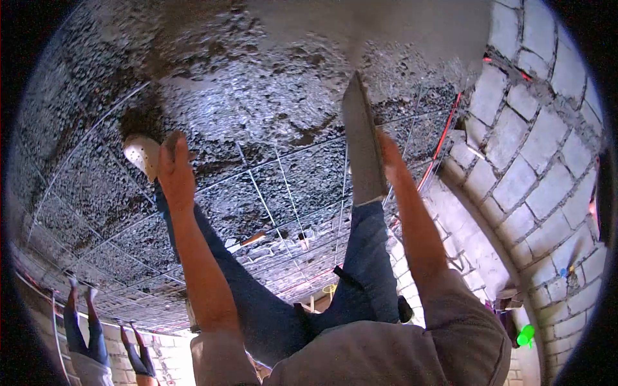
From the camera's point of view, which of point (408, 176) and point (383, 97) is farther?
point (383, 97)

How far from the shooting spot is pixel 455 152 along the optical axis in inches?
44.17

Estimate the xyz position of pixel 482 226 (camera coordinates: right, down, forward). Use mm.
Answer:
(1385, 229, 1126)

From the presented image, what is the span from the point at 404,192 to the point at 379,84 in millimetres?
454

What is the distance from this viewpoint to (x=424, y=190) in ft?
4.790

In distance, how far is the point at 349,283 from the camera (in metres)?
0.529

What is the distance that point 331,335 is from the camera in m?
0.276

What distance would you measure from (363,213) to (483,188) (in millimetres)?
1051

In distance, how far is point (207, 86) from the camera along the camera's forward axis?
37.3cm

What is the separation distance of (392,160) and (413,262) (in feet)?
0.721

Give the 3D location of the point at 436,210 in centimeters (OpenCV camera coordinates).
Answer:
(114.6, 11.9, 152.9)

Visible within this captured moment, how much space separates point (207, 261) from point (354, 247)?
1.521 ft

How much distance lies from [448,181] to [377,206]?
965mm

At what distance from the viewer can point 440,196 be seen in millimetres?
1355

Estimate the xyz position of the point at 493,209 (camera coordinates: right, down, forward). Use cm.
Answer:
(131.4, 8.7, 95.7)

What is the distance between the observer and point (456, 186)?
3.972ft

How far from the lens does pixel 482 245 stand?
1.010 m

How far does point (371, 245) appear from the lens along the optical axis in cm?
63.3

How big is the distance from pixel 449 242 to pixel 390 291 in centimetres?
136.0
